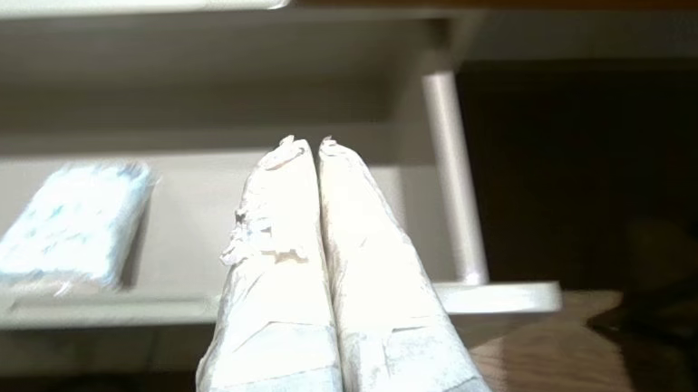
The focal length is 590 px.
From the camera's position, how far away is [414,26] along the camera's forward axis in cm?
51.8

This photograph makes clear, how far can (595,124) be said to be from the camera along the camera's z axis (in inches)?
45.79

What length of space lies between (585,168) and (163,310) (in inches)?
37.33

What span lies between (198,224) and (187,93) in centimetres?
15.8

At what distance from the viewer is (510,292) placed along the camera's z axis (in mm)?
389

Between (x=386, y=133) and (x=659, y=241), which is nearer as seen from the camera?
(x=386, y=133)

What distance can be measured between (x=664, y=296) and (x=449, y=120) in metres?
0.55

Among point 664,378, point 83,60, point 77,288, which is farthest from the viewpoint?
point 664,378

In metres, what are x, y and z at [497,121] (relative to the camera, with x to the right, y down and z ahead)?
(0.272, -0.139, 1.142)

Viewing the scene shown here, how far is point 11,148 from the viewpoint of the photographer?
0.58 meters

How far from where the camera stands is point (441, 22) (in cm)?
51.1

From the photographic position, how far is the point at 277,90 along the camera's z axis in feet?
2.15

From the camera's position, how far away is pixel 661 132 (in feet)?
3.85

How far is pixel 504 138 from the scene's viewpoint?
1.13 meters

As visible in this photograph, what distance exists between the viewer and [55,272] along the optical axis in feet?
1.32

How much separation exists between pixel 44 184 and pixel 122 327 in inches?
11.37

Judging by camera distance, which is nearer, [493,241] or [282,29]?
[282,29]

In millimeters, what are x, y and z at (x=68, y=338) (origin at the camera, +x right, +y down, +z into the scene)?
(-192, 98, 376)

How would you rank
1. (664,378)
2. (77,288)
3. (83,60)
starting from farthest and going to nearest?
1. (664,378)
2. (83,60)
3. (77,288)

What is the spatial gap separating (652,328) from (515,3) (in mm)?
729

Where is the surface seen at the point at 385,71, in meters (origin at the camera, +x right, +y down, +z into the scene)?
(0.037, -0.134, 0.642)

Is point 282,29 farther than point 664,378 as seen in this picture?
No

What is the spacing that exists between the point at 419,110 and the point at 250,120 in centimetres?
19.9
